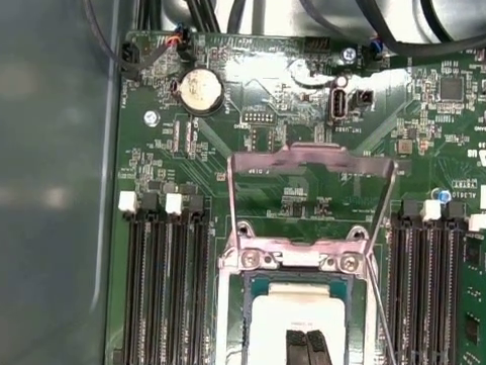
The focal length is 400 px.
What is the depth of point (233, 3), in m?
0.212
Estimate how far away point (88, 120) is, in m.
0.171
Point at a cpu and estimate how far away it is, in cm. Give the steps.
Location: (293, 320)
Opposite edges: (250, 329), (346, 329)
Size in pixels = 346 - 250 = 96 px
True size ~ 4.4 cm
Depth = focal length * true size / size in pixels = 400 * 4.4 / 96 = 18.3 cm
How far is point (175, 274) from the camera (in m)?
0.188
